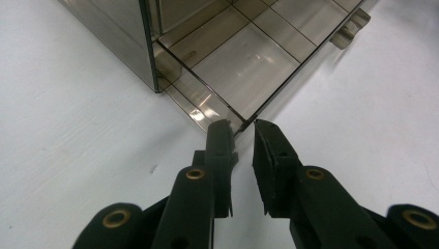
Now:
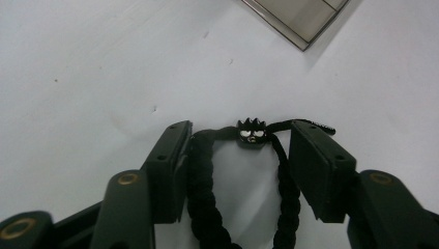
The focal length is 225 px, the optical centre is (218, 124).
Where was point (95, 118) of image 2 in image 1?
out of view
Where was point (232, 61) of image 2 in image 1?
hidden
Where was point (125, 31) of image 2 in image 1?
[54, 169]
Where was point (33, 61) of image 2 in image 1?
out of view
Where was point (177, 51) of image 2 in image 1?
[115, 195]
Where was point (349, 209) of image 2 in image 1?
on the gripper
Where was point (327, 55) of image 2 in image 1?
hidden
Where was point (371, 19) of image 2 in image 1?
[350, 137]
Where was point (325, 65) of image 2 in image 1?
hidden
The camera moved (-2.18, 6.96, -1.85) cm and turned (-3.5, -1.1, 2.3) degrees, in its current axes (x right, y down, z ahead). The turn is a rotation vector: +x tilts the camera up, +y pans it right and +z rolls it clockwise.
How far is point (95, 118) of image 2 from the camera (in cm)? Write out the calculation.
In image 1: out of view, so can't triangulate
Depth by eye ≈ 10.9 cm
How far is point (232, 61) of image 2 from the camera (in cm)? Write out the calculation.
In image 1: hidden, so can't triangulate
Depth by eye ≈ 12.9 cm
